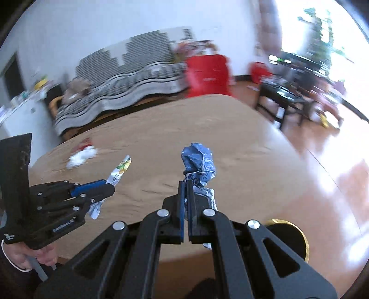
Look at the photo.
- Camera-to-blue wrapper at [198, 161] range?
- 13.5 cm
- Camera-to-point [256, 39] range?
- 146.2 cm
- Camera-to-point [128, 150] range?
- 38.4 cm
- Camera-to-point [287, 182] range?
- 22.7 cm
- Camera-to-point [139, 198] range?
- 26.3 cm
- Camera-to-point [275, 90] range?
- 95.3 cm
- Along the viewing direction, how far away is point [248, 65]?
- 174.0 cm
